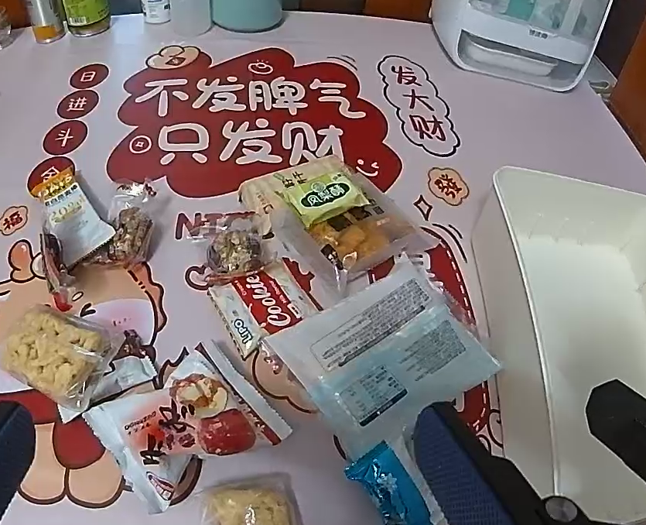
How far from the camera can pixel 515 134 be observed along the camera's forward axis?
0.60m

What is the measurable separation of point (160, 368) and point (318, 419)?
0.13 meters

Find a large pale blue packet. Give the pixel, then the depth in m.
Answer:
(384, 362), 0.357 m

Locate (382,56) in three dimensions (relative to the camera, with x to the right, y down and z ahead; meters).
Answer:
(0.100, -0.304, 0.666)

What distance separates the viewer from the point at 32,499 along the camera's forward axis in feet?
0.89

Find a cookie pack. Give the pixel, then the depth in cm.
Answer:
(268, 310), 37.9 cm

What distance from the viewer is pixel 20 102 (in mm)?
520

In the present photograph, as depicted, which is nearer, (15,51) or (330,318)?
(330,318)

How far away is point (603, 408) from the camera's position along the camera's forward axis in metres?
0.12

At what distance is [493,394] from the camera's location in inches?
15.06

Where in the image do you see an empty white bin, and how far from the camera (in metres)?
[602, 337], 0.433 metres

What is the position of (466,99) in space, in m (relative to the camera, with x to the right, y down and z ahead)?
(0.213, -0.227, 0.630)

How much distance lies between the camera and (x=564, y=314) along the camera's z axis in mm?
441

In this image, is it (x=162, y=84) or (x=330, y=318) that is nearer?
(x=330, y=318)

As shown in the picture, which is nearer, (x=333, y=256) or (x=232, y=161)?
(x=333, y=256)

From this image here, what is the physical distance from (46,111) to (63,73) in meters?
0.09

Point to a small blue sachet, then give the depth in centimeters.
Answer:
(393,492), 30.4 centimeters

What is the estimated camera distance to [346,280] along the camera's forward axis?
391mm

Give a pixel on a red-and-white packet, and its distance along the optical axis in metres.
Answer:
(190,430), 0.281 metres

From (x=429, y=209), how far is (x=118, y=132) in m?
0.36

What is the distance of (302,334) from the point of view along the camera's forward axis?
1.185 feet

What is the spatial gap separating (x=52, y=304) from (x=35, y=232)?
3.55 inches
